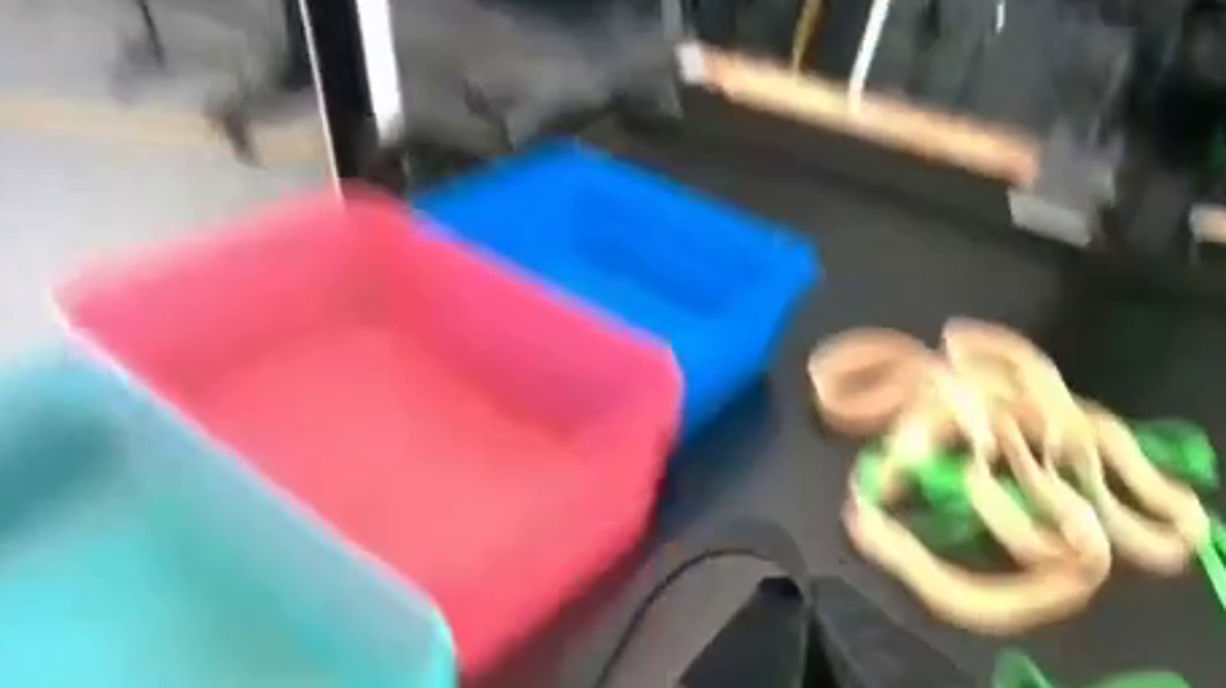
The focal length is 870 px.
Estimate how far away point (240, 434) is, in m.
0.342
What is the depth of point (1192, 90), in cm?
46.0
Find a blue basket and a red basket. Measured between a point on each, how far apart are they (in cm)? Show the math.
Blue basket: pixel (689, 267), depth ~ 42.1 cm
Red basket: pixel (455, 412), depth ~ 36.5 cm
Gap in the image plane ~ 12.2 cm
Depth gap = 42.1 - 36.5 = 5.6 cm
Straight-line distance = sqrt(gap in the image plane**2 + depth gap**2) = sqrt(12.2**2 + 5.6**2) = 13.4 cm
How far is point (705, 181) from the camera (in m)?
0.572
